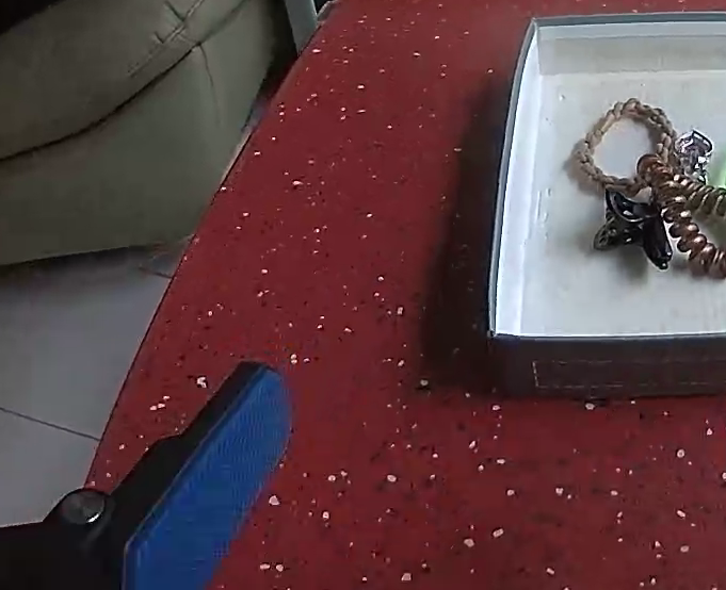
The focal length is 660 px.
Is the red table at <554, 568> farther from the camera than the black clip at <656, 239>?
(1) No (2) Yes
1
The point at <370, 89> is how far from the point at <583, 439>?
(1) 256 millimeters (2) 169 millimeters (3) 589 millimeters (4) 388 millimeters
1
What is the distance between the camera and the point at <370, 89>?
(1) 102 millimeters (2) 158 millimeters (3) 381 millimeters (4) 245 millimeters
3
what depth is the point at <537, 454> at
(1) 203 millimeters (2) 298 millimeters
1
